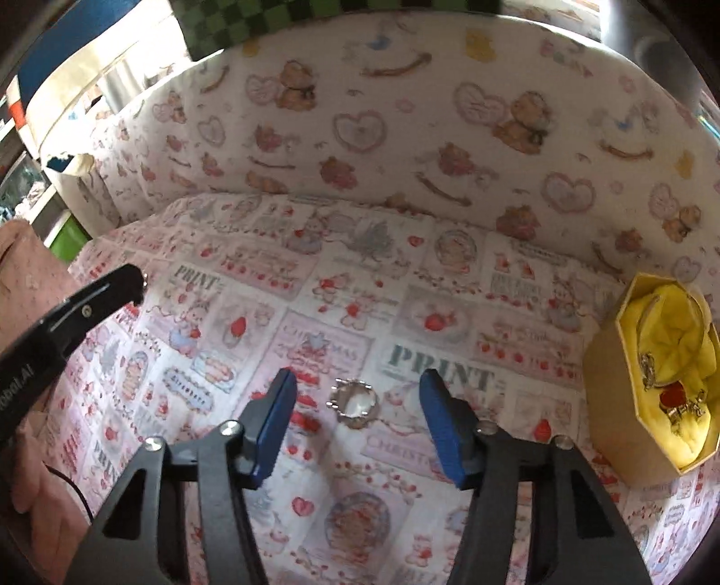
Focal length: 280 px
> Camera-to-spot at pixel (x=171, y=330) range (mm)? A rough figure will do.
Approximately 158 mm
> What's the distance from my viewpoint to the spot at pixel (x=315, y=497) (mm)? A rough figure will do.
Approximately 103 mm
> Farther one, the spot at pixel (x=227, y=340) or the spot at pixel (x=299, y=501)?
The spot at pixel (x=227, y=340)
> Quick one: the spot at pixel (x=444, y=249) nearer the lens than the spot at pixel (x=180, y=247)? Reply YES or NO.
YES
